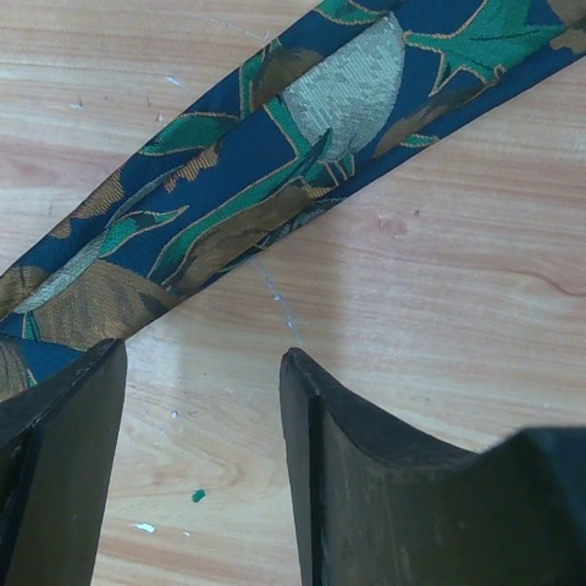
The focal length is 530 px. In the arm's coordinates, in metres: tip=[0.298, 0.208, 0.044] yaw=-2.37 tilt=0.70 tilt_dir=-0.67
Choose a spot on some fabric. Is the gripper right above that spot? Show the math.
Fabric: at (382, 72)
Where the gripper would land: (213, 327)
Gap right in the image ≈ 0.051 m
Gap up in the image ≈ 0.078 m
Image right, in the arm's axes = (cos(yaw), sin(yaw)) = (cos(-2.37), sin(-2.37)) = (-0.717, -0.697)
Image up, in the arm's axes = (-sin(yaw), cos(yaw)) = (0.697, -0.717)
Move = gap right × image right + gap up × image up = 0.051 × (-0.717, -0.697) + 0.078 × (0.697, -0.717) = (0.018, -0.091) m
Target = tip + move = (0.298, 0.208) + (0.018, -0.091) = (0.316, 0.117) m
Length of the move = √(0.018² + (-0.091)²) = 0.093 m
Lined up (within 0.02 m)? 0.093 ≥ 0.02, so no
